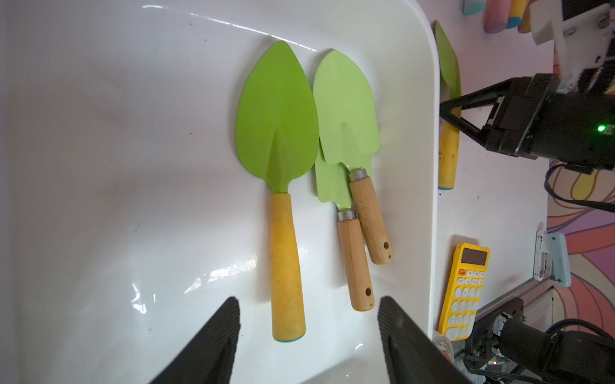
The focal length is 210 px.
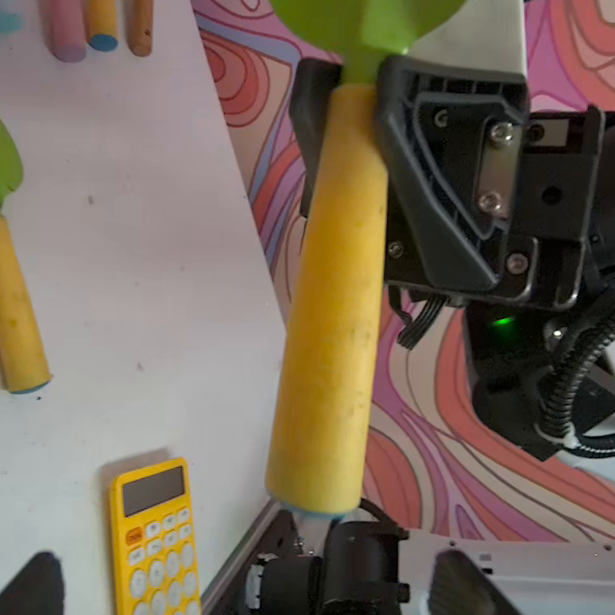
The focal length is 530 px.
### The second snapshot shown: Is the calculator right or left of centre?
left

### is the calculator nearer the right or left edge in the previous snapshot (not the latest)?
right

